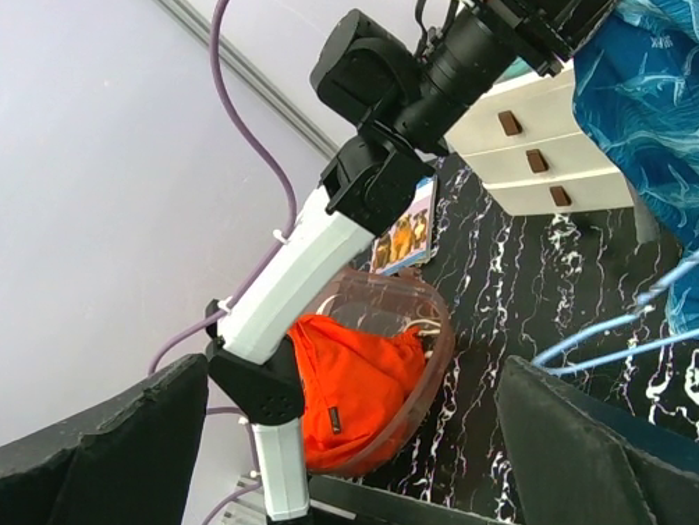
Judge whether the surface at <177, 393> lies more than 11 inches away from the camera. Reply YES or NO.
NO
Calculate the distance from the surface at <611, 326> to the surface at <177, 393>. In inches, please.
roughly 26.6 inches
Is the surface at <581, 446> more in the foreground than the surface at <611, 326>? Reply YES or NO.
YES
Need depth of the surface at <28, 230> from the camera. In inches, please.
roughly 34.1 inches
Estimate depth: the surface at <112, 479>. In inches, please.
roughly 3.6 inches
